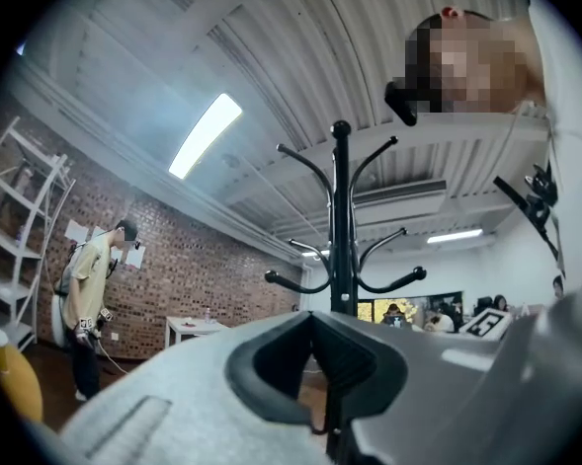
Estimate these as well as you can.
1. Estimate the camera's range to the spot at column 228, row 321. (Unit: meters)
Approximately 2.315 meters
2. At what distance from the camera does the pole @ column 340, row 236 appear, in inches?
Approximately 8.5 inches
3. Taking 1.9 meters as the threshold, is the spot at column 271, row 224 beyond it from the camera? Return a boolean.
True
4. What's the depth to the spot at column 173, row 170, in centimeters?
Approximately 126.6 centimeters
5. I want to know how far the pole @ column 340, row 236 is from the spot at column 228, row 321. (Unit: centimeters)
Approximately 287.9 centimeters
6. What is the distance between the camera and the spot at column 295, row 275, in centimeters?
Approximately 441.4 centimeters
